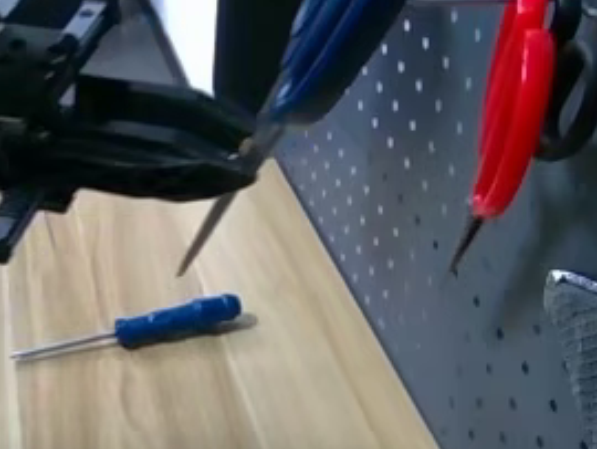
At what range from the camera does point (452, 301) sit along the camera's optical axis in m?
0.48

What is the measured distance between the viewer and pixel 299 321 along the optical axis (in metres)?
0.60

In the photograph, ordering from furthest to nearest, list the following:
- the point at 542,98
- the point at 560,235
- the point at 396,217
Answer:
the point at 396,217 → the point at 560,235 → the point at 542,98

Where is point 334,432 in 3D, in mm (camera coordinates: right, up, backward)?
(21, -123, -518)

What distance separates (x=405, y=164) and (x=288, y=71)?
0.23 meters

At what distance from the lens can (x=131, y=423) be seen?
1.677 feet

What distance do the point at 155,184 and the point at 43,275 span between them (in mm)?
321

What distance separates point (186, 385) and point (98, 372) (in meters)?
0.06

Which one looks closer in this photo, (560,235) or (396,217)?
(560,235)

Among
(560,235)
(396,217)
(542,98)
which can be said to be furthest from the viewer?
(396,217)

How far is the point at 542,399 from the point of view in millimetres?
407

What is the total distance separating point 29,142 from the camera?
32.2cm

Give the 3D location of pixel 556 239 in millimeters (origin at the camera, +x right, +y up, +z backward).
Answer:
(103, -7, -371)

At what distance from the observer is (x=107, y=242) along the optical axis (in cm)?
66.0

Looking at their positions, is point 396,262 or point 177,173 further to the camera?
point 396,262

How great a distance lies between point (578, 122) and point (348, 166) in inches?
11.46

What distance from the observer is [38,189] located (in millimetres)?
335

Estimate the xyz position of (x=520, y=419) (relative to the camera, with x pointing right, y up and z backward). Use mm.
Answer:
(104, -92, -426)

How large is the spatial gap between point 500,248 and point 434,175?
2.83 inches

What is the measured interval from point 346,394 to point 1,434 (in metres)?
0.21

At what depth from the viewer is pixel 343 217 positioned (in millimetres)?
631

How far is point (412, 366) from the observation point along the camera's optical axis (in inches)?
21.22
